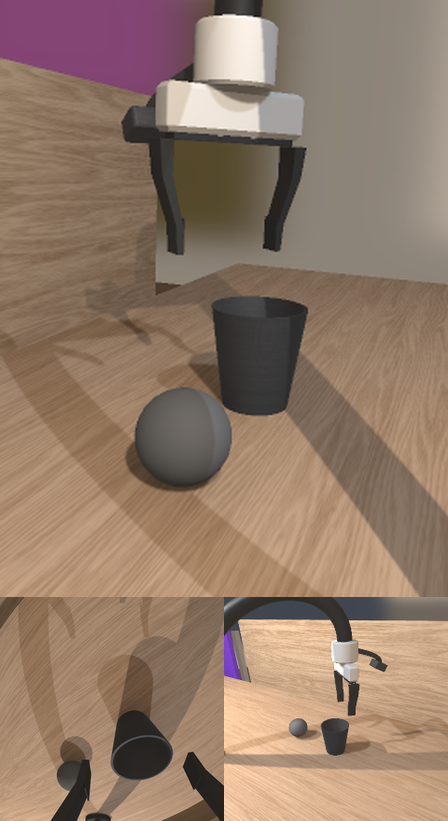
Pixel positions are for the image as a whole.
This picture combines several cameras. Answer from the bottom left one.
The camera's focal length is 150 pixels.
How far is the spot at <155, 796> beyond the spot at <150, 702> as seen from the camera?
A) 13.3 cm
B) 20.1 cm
A
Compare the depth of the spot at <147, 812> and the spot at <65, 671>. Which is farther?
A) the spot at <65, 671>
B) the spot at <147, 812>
B
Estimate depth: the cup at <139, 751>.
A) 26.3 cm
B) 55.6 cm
A
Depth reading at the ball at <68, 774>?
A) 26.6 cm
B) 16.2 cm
A
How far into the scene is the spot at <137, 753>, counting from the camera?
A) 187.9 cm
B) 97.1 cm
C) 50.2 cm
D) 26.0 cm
D
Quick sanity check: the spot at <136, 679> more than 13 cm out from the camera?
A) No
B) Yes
B
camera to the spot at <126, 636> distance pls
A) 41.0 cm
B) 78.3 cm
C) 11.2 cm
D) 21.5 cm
D
